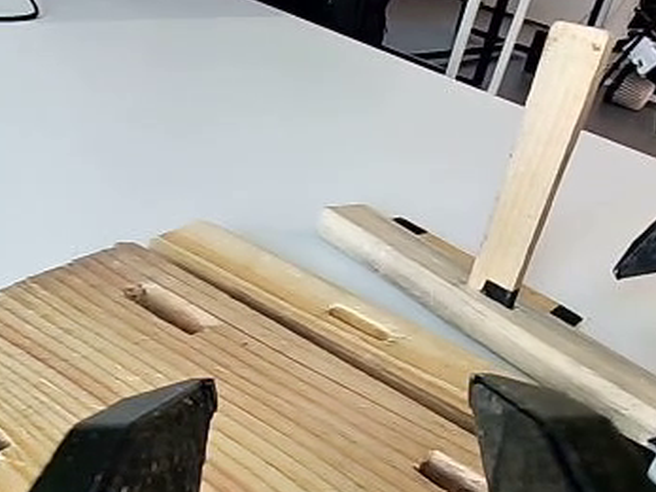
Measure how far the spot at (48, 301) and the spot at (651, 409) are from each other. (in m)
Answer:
0.250
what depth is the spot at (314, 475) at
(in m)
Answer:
0.173
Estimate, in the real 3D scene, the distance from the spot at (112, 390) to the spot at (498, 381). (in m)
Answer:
0.138
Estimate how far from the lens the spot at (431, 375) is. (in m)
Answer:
0.234
